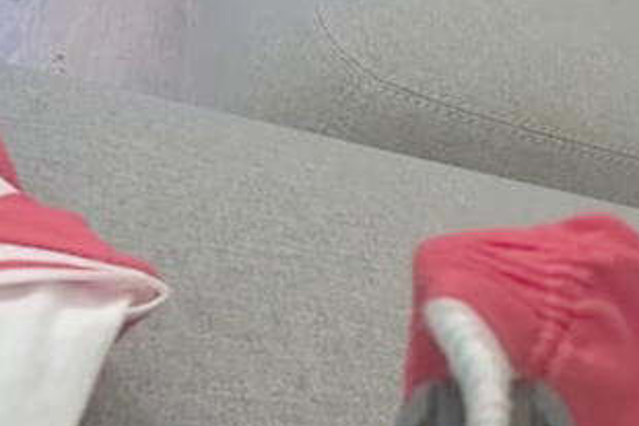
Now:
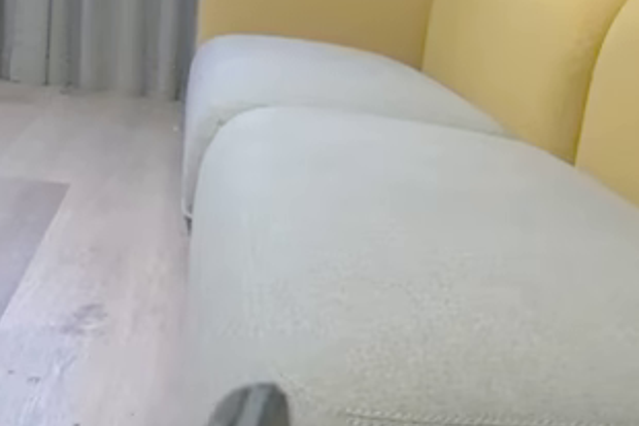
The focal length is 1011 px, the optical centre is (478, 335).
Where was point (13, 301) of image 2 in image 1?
out of view
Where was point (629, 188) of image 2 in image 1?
out of view
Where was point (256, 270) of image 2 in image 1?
out of view
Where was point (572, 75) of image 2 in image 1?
out of view
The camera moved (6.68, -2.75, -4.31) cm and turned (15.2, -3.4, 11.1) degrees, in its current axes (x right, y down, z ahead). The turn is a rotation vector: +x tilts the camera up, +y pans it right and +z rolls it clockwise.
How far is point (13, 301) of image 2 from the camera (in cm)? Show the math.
Match in image 1: out of view, so can't triangulate
Depth by eye ≈ 156.1 cm
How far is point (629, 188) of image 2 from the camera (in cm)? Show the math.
Match in image 1: out of view, so can't triangulate
Depth by eye ≈ 150.0 cm
